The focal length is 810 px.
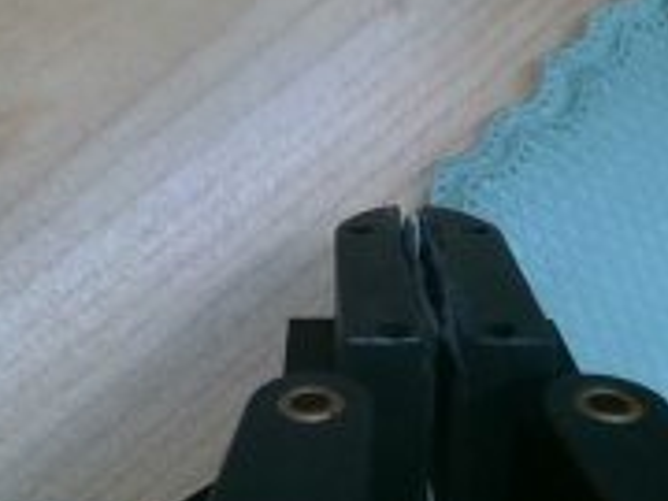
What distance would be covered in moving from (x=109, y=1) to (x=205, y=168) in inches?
1.34

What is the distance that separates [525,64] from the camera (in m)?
0.137

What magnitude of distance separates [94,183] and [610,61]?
80 millimetres

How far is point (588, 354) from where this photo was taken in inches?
3.93

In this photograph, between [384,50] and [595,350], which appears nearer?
[595,350]

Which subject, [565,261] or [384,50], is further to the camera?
[384,50]

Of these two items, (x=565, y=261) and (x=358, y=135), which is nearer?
(x=565, y=261)

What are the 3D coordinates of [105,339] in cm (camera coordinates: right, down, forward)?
(-3.1, 1.2, 11.1)

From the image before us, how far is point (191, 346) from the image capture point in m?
0.112

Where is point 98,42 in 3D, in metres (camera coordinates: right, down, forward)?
(-0.037, -0.033, 0.127)

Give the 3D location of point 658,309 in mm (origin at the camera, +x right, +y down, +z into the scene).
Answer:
(41, 8, 103)

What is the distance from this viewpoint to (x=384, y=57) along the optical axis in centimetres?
13.4

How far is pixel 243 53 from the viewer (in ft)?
0.426

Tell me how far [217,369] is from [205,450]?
0.43 inches

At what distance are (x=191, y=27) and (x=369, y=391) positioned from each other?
0.255 feet

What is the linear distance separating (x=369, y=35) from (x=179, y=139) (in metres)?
0.037

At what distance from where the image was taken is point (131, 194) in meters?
0.119

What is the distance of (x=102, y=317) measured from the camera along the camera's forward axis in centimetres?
11.2

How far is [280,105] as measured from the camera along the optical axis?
128 millimetres

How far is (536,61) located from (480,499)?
85 millimetres

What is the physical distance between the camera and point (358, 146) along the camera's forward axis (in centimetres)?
12.7
